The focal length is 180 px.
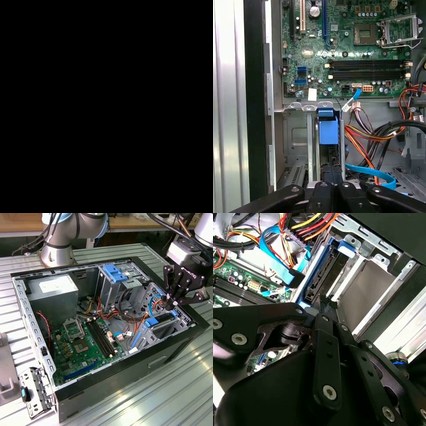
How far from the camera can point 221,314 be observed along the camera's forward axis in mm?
76

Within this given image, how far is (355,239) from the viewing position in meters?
0.16

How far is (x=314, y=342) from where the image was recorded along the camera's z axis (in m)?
0.09

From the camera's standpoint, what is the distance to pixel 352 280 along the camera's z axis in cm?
34.2

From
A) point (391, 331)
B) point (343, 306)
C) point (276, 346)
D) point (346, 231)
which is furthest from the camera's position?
point (391, 331)

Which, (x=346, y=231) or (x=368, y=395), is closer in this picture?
(x=368, y=395)

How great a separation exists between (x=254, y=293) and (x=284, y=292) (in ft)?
0.19

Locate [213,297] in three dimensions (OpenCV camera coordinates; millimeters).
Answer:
(-210, -44, 337)

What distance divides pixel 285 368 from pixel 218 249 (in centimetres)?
28.9

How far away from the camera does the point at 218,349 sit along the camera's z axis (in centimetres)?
6.3

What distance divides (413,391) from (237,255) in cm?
32.7

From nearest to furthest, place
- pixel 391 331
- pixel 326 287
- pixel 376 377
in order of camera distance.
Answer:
pixel 376 377, pixel 326 287, pixel 391 331

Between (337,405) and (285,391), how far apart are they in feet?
0.06

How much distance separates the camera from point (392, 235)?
0.493ft

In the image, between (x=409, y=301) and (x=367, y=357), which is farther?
(x=409, y=301)

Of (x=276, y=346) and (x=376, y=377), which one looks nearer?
(x=376, y=377)

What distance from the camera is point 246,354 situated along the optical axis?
0.07 m

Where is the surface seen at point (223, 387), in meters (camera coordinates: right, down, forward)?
(-0.035, 0.024, 0.061)

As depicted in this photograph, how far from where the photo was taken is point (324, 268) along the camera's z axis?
0.18 m

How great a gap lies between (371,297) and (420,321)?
22.9cm

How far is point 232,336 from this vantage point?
0.224ft

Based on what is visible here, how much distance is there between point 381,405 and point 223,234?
0.28 metres

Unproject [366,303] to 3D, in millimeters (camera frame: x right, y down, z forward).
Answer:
(67, -22, 251)
